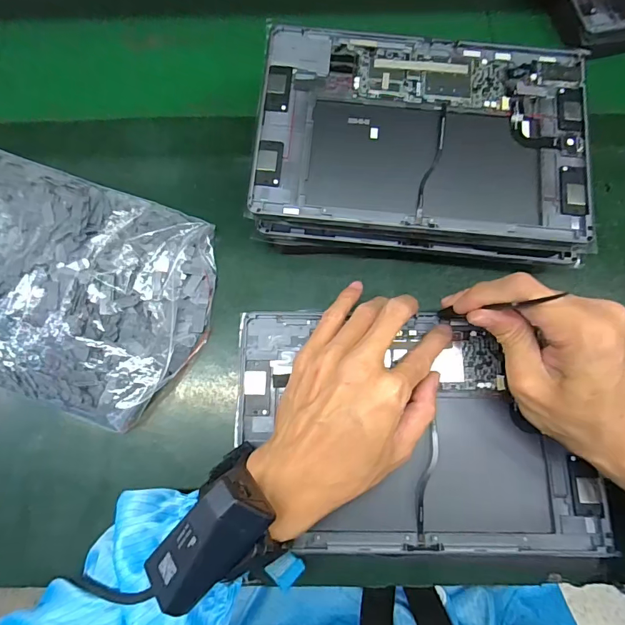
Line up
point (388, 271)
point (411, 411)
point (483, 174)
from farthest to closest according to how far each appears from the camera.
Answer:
1. point (388, 271)
2. point (483, 174)
3. point (411, 411)

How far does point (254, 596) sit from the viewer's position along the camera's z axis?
0.48 meters

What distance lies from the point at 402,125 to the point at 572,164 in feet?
0.44

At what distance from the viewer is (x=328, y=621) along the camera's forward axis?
42.6 centimetres

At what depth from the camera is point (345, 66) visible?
340mm

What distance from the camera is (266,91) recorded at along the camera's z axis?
333mm

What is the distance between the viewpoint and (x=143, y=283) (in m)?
0.35

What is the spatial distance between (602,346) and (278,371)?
204 mm

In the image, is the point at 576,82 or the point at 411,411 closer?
the point at 411,411

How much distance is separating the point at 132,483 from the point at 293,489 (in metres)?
0.15

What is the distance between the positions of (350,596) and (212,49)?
60.0cm

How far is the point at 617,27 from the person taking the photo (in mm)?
397

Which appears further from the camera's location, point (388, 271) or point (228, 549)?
point (388, 271)

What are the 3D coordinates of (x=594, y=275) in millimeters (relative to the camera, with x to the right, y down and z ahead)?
(240, -32, 356)

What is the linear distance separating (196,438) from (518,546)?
24.1cm

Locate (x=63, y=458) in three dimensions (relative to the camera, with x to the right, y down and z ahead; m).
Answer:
(-0.193, 0.113, 0.324)

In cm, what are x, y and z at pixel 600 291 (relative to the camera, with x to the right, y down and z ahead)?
(24.3, -1.8, 35.4)

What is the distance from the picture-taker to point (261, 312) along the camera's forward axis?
322 mm

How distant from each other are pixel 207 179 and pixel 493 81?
25.4 centimetres

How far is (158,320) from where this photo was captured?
34.2cm

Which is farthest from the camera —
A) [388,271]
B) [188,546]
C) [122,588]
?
[388,271]

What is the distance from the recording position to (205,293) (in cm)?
35.4

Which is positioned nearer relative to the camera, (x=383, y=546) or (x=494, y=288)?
(x=494, y=288)
